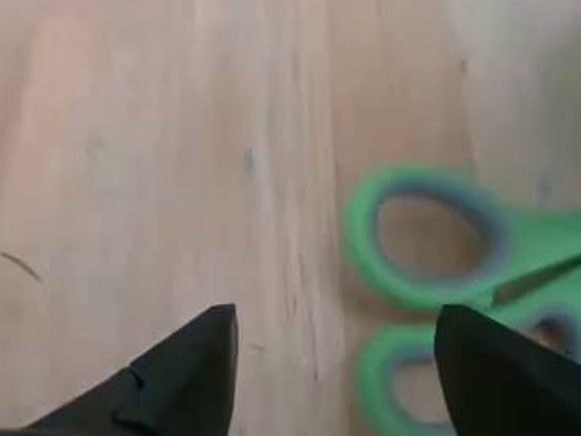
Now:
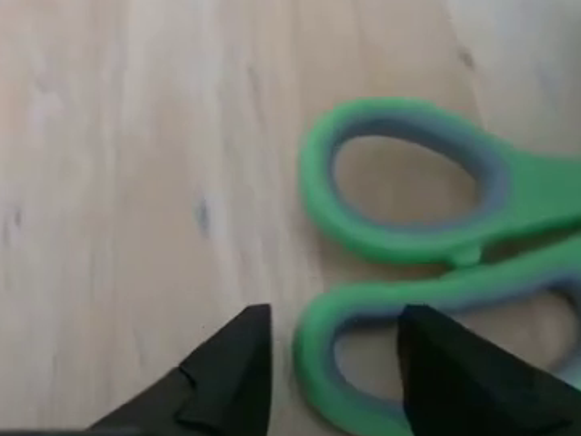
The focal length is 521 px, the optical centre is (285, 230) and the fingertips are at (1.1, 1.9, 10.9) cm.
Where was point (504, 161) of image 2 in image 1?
[505, 219]
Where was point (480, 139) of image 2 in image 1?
[485, 200]
